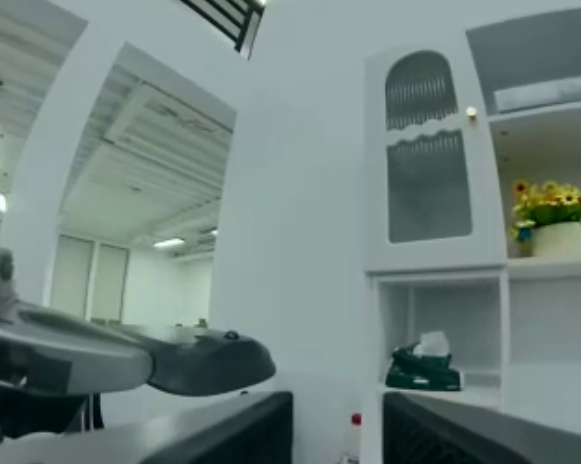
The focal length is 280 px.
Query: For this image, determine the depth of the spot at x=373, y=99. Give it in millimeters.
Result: 706
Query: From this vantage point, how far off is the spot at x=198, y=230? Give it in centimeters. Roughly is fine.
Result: 479
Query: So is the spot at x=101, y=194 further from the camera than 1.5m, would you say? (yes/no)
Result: Yes.
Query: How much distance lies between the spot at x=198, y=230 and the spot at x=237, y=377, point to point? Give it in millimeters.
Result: 4340
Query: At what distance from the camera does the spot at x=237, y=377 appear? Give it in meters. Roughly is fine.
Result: 0.71
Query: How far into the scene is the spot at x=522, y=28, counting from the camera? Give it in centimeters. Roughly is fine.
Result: 50
